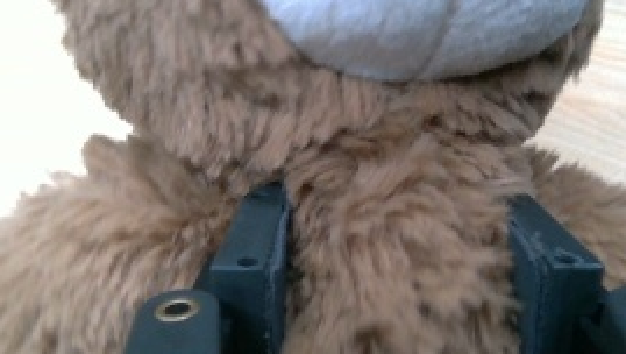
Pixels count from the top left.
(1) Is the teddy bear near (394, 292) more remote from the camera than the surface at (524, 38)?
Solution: No.
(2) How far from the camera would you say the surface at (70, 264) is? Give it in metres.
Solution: About 0.094 m.
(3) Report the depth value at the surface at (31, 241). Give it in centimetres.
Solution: About 10.1 cm.
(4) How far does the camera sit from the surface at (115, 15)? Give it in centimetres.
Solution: About 9.1 cm.
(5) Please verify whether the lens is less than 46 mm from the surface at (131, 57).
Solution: No.
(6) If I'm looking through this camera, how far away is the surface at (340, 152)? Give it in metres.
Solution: About 0.096 m.
